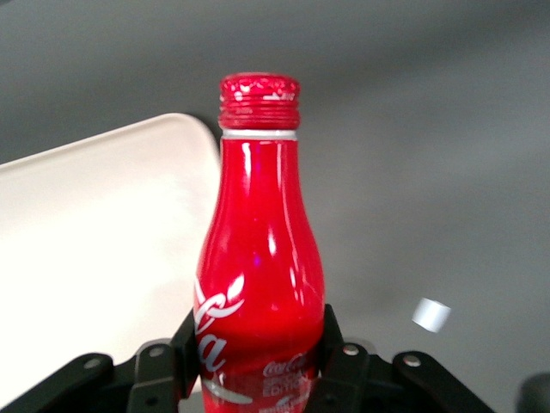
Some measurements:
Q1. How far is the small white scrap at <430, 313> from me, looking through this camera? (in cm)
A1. about 31.5 centimetres

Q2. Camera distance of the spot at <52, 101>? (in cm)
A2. about 28.8 centimetres

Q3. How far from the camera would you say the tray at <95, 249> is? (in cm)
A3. about 31.0 centimetres

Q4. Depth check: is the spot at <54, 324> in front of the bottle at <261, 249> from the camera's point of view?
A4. nope

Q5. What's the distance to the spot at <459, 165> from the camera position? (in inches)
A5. about 11.5 inches

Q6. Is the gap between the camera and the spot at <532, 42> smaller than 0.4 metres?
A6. yep

